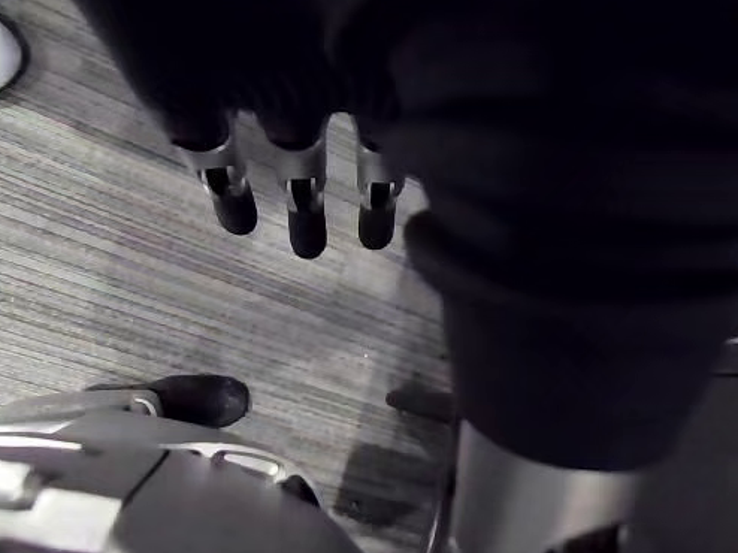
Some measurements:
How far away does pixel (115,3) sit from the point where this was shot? Roughly 7 centimeters.
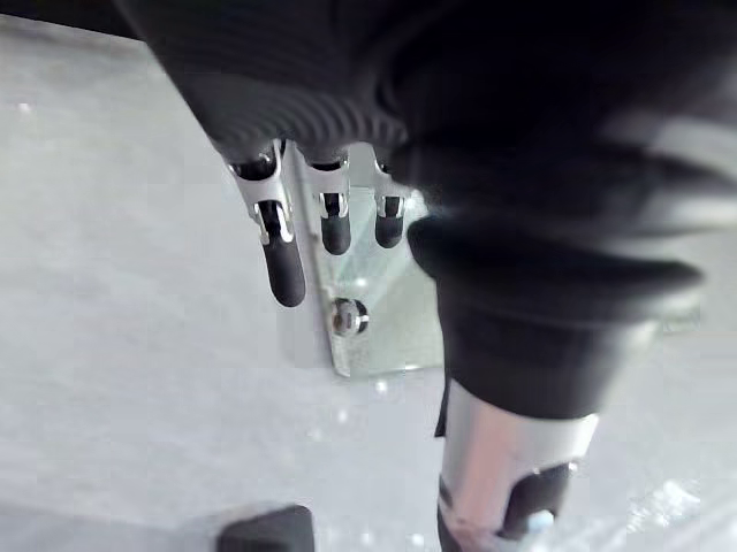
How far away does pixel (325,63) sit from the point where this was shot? Roughly 6 centimeters.
